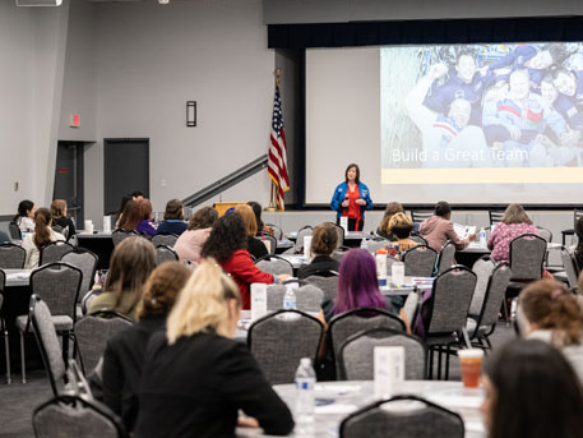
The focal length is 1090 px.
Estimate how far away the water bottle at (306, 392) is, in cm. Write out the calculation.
Opposite edges: (305, 357), (305, 435)
Physical size ≈ 30.3 cm
Size in the image = 435 - 357 = 78 px
Distance = focal length × physical size / size in the image = 1090 × 30.3 / 78 = 423.4 cm
